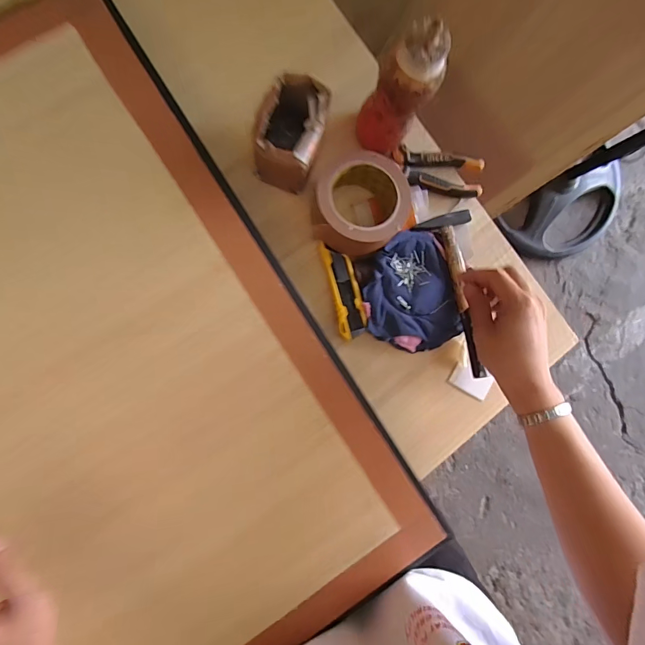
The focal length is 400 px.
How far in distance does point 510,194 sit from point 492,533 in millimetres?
1069

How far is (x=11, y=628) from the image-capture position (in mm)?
311

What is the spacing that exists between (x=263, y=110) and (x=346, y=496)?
1.393ft

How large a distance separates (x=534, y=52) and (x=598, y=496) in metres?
0.867

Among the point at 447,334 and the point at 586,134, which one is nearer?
the point at 447,334

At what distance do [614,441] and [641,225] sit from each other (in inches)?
29.49

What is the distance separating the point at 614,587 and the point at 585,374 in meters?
1.209

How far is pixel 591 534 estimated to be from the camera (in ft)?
1.125

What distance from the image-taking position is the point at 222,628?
1.421ft

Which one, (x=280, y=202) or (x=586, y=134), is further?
(x=586, y=134)

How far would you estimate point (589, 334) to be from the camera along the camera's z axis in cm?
135.1

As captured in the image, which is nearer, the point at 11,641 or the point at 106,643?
the point at 11,641

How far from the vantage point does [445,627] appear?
0.340m

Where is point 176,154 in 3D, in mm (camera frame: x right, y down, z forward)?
(-156, -178, 424)

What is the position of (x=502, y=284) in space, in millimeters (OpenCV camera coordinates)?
(178, -38, 395)

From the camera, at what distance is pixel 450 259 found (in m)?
0.493

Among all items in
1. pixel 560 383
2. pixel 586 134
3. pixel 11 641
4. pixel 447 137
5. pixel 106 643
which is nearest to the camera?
pixel 11 641

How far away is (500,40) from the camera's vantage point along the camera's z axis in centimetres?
84.4

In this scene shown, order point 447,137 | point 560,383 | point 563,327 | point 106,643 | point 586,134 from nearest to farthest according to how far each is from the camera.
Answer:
point 106,643, point 563,327, point 586,134, point 447,137, point 560,383

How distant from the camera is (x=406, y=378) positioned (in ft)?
1.635

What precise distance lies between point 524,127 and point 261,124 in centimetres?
75.1

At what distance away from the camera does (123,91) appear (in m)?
0.419

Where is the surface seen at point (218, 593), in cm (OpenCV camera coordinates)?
(-11.5, 29.9, 44.1)
